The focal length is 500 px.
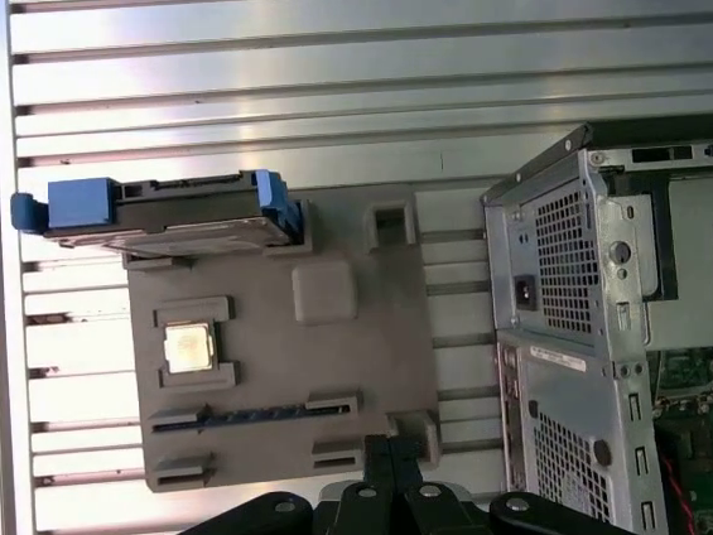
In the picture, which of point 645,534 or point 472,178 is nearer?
point 645,534

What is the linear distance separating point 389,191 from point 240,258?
0.398 ft

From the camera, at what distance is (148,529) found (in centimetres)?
36.8

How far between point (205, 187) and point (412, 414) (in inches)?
8.94

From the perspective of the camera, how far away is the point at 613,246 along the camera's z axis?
209 millimetres

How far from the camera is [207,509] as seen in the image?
0.369m

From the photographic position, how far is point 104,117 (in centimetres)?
38.0

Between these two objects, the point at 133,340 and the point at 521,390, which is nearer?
the point at 521,390

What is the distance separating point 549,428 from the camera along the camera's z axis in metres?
0.280

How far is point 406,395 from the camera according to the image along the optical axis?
0.369 m

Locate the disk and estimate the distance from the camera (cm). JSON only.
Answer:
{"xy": [165, 210], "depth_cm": 22.2}

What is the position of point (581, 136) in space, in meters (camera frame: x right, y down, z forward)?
(0.098, -0.057, 0.216)

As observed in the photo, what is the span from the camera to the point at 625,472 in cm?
20.4

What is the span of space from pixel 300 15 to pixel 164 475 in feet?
1.151

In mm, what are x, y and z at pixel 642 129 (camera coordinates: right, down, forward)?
(122, -59, 211)

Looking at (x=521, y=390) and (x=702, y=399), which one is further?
(x=702, y=399)

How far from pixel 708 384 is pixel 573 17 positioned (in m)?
0.296

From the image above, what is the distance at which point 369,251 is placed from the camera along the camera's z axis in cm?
37.1
